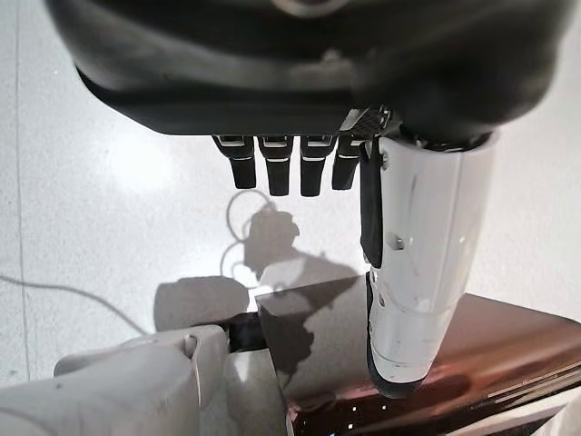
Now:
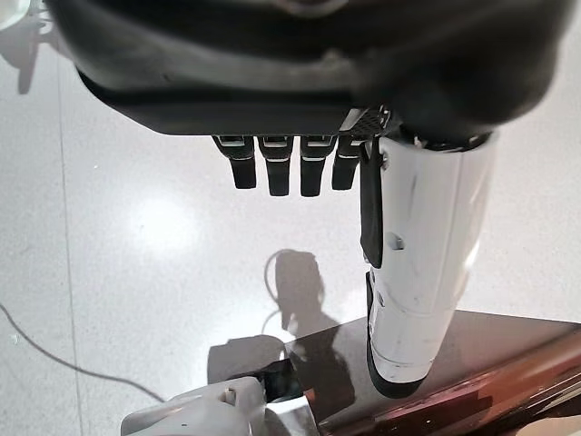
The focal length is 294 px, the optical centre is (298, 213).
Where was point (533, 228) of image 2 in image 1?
[518, 215]
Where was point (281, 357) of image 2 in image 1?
[248, 309]
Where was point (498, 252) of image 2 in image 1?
[480, 234]
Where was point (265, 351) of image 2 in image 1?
[232, 301]
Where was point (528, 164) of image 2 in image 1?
[528, 150]
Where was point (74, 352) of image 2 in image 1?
[22, 279]
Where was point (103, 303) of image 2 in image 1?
[58, 231]
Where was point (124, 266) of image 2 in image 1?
[84, 194]
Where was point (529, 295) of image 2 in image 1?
[500, 279]
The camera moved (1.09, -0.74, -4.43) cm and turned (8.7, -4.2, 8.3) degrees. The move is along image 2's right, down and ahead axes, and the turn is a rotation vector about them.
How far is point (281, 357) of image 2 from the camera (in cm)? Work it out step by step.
In image 1: (248, 309)
Lens distortion: small
Without the rotation = (248, 309) rotated by (-8.7, 4.2, -8.3) degrees = (286, 365)
Disparity in y = 365 - 357 = 8 px, too small to triangulate
Depth by eye ≈ 53.1 cm
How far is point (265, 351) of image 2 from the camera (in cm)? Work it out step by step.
In image 1: (232, 301)
Lens distortion: small
Without the rotation = (232, 301) rotated by (-8.7, 4.2, -8.3) degrees = (268, 358)
Disparity in y = 358 - 351 = 7 px, too small to triangulate
Depth by eye ≈ 53.5 cm
